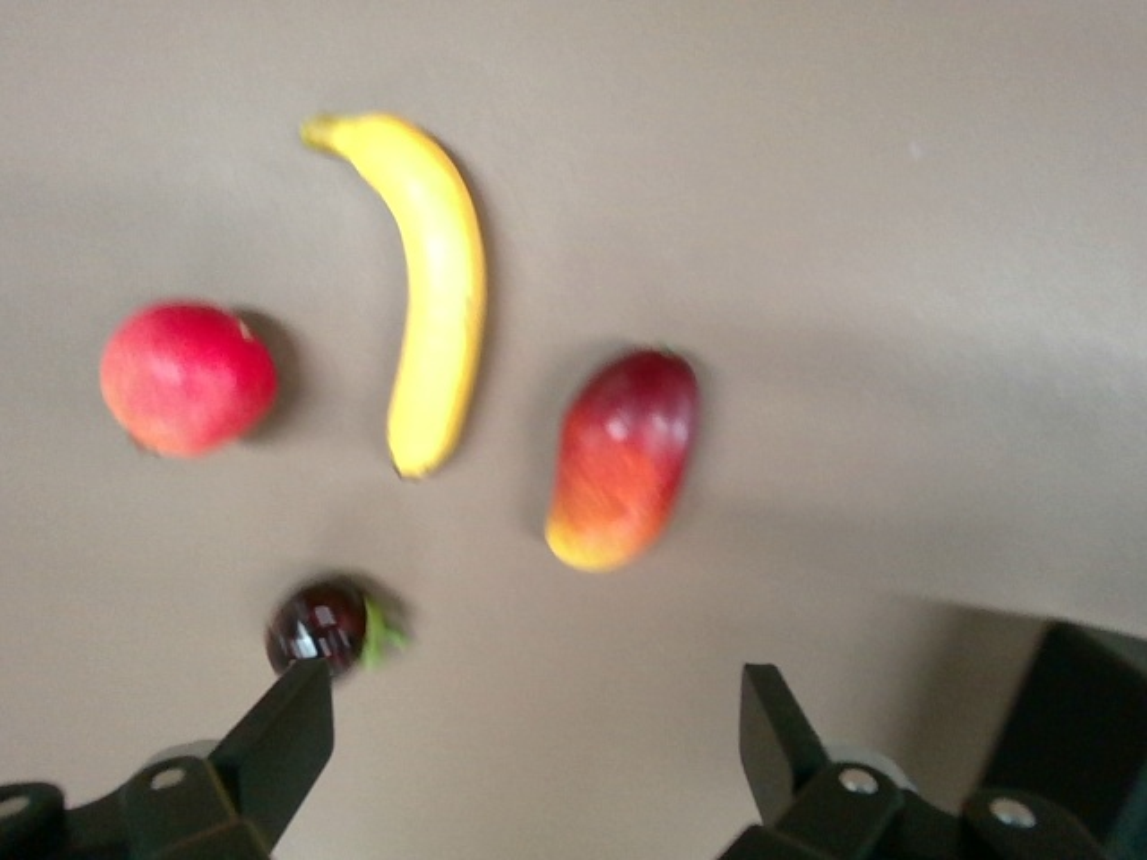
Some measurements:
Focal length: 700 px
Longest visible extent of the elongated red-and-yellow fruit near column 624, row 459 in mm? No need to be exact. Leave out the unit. 114
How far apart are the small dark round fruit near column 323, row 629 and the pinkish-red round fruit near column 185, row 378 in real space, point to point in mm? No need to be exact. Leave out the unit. 149
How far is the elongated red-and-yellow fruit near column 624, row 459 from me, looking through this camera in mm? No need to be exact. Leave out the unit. 333
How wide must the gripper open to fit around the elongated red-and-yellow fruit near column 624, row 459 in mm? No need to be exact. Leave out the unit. 64
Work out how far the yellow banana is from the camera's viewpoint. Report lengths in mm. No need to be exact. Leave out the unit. 342
